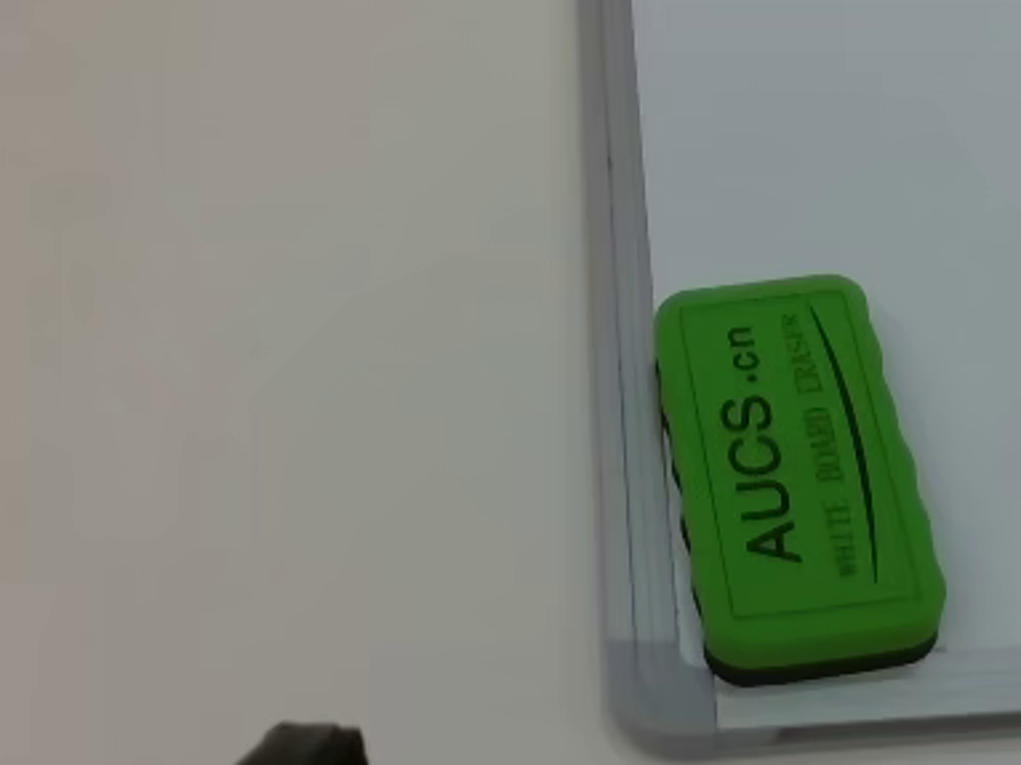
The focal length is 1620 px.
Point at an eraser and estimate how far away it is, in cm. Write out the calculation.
Pixel: (790, 475)
Opposite edges: (681, 498), (910, 457)
Size in pixels = √((910 - 681)² + (498 - 457)²) = 233 px
Actual size ≈ 5.8 cm
Distance from the camera = focal length × actual size / size in pixels = 1620 × 5.8 / 233 = 40.3 cm
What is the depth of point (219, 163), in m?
0.495
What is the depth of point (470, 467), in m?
0.433
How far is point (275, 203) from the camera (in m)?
0.486
